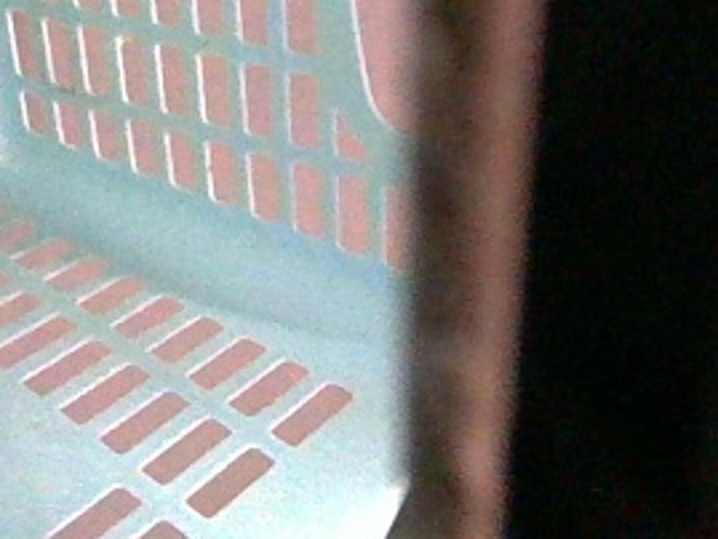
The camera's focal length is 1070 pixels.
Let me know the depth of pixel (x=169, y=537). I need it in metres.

Its depth is about 0.229 metres.

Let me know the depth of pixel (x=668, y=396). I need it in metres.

Its depth is about 0.082 metres.

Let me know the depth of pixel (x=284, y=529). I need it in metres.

Its depth is about 0.234 metres.

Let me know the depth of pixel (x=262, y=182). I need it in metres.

Its depth is about 0.294 metres.

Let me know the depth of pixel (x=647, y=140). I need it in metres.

Its depth is about 0.076 metres.

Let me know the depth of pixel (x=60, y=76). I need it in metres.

Its depth is about 0.313 metres.

